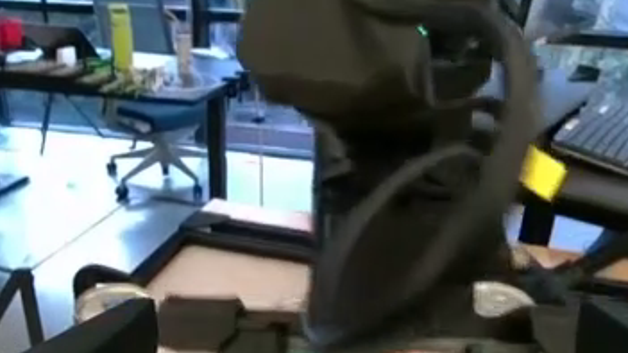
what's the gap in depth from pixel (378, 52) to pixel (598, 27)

3091 millimeters.

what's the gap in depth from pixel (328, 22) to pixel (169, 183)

3195 millimeters.

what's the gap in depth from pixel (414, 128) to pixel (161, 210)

2833 millimeters.

